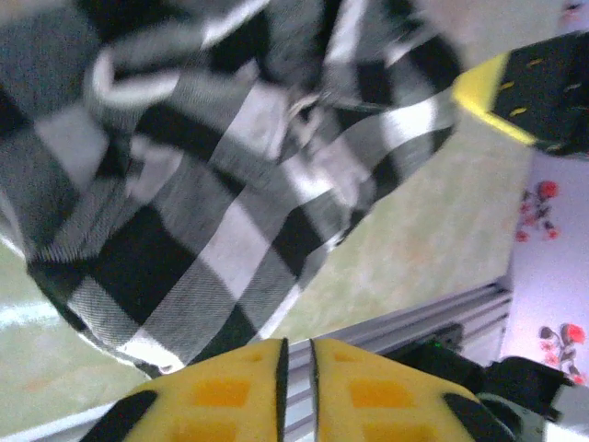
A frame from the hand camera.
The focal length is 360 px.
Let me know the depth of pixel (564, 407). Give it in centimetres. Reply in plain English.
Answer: It's roughly 32.9 cm from the lens.
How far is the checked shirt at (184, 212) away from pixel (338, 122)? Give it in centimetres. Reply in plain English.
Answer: Roughly 11.5 cm.
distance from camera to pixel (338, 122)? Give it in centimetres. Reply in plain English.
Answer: 22.8 cm or so.
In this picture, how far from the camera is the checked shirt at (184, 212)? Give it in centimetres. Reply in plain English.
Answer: The camera is 16.6 cm from the checked shirt at (184, 212).
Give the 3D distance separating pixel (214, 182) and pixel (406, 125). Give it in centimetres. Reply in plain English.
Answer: My estimate is 15.3 cm.
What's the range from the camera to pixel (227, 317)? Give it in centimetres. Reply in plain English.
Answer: Roughly 18.0 cm.
